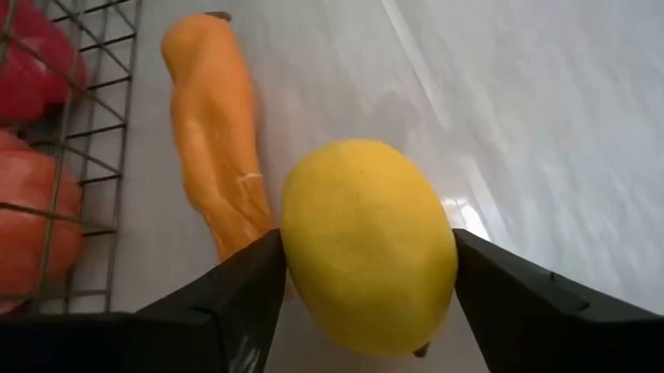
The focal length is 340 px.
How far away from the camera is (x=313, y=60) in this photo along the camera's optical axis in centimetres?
16.2

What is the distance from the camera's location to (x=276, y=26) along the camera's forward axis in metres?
0.172

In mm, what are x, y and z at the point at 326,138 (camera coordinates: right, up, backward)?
(-4, 22, -150)

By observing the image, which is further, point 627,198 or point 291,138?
point 291,138

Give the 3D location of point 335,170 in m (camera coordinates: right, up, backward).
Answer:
(0.000, 0.005, -0.094)

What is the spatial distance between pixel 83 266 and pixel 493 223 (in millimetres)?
191

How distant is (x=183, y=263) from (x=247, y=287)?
96mm

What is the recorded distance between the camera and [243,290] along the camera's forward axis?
2.74 inches

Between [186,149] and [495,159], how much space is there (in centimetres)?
12.1

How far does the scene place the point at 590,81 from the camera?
0.129 metres

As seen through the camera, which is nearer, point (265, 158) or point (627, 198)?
point (627, 198)

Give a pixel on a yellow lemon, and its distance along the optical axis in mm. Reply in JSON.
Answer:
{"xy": [369, 244], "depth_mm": 85}

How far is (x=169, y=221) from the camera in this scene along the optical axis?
0.159 meters

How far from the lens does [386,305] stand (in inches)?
3.28

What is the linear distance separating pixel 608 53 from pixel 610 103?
0.021m

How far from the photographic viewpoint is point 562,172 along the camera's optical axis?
0.124 meters

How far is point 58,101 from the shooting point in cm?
17.9

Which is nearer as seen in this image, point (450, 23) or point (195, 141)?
point (195, 141)
